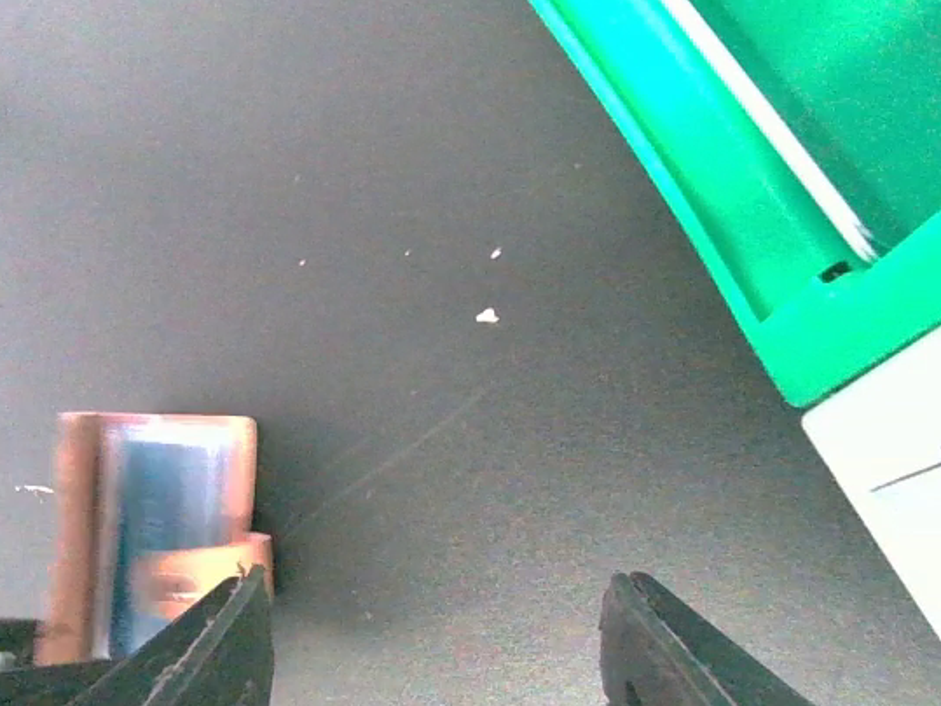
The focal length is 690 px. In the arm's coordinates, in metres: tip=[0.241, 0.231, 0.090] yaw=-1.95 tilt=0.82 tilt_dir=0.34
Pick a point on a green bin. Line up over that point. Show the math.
Green bin: pixel (856, 49)
Spot straight below the gripper: (639, 553)
Error right in the picture ~ 0.053 m
Error up in the picture ~ 0.104 m
Picture right, in the arm's axes = (cos(yaw), sin(yaw)) = (cos(-1.95), sin(-1.95)) = (-0.370, -0.929)
Picture up, in the arm's axes = (-sin(yaw), cos(yaw)) = (0.929, -0.370)
Move = error right * picture right + error up * picture up = 0.053 * (-0.370, -0.929) + 0.104 * (0.929, -0.370) = (0.077, -0.088) m
Goal = tip + move = (0.241, 0.231) + (0.077, -0.088) = (0.318, 0.143) m
Length of the move = sqrt(0.077**2 + (-0.088)**2) = 0.117 m
Lined up to begin with (within 0.02 m)? 0.117 >= 0.02, so no
